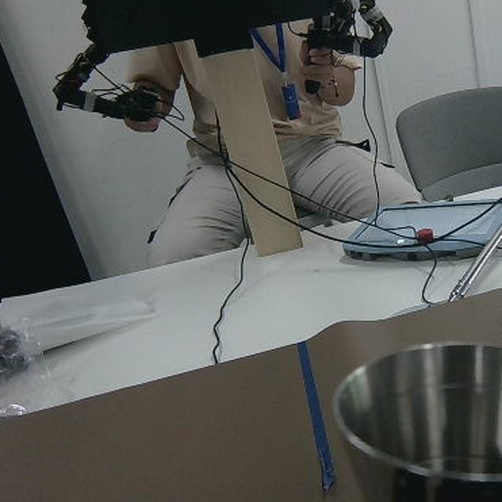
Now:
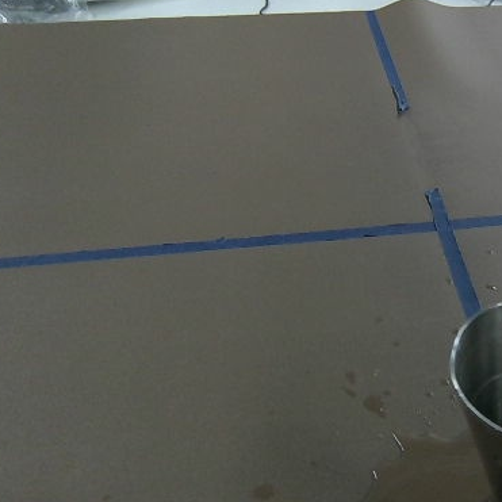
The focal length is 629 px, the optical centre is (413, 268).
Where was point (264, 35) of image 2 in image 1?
[199, 399]
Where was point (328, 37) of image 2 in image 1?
[258, 388]
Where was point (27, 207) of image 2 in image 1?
out of view
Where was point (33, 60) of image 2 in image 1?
out of view
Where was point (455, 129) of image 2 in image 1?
out of view
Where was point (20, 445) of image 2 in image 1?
out of view
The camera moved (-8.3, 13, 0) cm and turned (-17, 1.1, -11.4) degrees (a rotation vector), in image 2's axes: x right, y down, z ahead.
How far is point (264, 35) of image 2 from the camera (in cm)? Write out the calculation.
Same point in image 1: (199, 399)
Lens distortion: small
With the camera's turn undone = (199, 399) rotated by (17, -1.1, 11.4) degrees = (184, 166)
Shift in y = 166 - 35 = 131 px
Pixels from centre = 166 - 268 = -102 px
Depth = (focal length · move down - pixels from centre · move ahead) / shift = (629 · 13 - (-102) · 0) / 131 = (8177 - 0) / 131 = 8177 / 131 = 62.4 cm
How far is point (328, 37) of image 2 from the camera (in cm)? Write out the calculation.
Same point in image 1: (258, 388)
Lens distortion: small
With the camera's turn undone = (258, 388) rotated by (17, -1.1, 11.4) degrees = (244, 167)
Shift in y = 167 - 37 = 130 px
Pixels from centre = 167 - 268 = -101 px
Depth = (focal length · move down - pixels from centre · move ahead) / shift = (629 · 13 - (-101) · 0) / 130 = (8177 - 0) / 130 = 8177 / 130 = 62.9 cm
